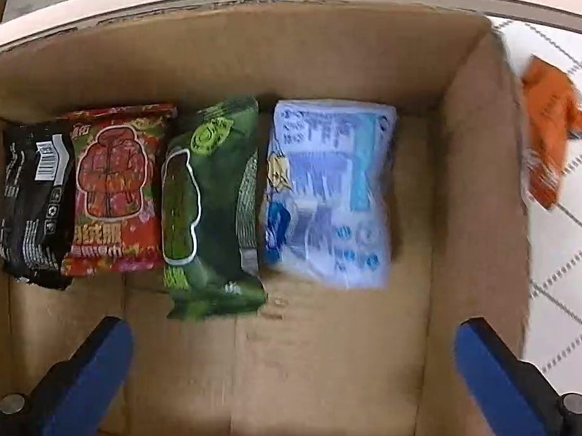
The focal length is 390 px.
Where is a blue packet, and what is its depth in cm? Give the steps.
Location: (326, 218)
Endpoints: (325, 283), (333, 100)
Size in pixels = sqrt((333 - 325)**2 + (283 - 100)**2) = 183 px
Actual size ~ 9.5 cm
Depth = focal length * actual size / size in pixels = 390 * 9.5 / 183 = 20.2 cm
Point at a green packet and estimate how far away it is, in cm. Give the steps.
Location: (210, 165)
Endpoints: (207, 108), (215, 315)
Size in pixels = sqrt((215 - 207)**2 + (315 - 108)**2) = 207 px
Actual size ~ 11.1 cm
Depth = focal length * actual size / size in pixels = 390 * 11.1 / 207 = 20.9 cm
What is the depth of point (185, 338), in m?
0.238
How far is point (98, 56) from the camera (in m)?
0.166
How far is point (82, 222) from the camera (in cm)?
21.3
